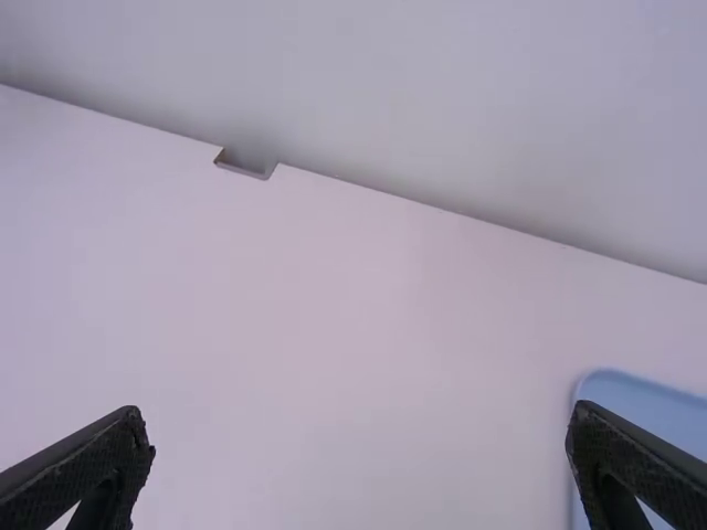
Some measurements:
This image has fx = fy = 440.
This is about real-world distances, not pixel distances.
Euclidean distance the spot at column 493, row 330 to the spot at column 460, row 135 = 18.7 centimetres.
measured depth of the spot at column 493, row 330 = 38.3 centimetres.
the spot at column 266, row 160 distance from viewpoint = 50.8 centimetres.
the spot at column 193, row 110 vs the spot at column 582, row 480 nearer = The spot at column 582, row 480.
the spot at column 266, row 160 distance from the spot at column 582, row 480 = 47.7 centimetres.
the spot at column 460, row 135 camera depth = 41.5 centimetres.
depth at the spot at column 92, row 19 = 43.2 centimetres.
